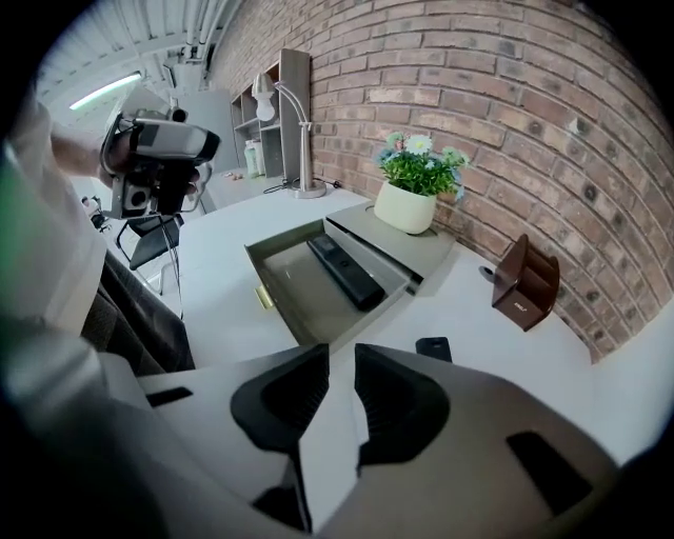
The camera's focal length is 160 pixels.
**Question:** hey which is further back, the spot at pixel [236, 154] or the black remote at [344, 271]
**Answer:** Looks like the spot at pixel [236, 154].

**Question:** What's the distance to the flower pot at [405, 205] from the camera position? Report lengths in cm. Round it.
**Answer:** It's roughly 28 centimetres from the lens.

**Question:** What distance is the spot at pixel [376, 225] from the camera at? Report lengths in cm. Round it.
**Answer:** It's roughly 32 centimetres from the lens.

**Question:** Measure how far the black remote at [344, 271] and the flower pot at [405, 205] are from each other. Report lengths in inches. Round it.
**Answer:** Somewhere around 7 inches.

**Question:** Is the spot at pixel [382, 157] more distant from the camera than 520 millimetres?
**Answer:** No

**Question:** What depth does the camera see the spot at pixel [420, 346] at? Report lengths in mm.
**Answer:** Depth: 179 millimetres.

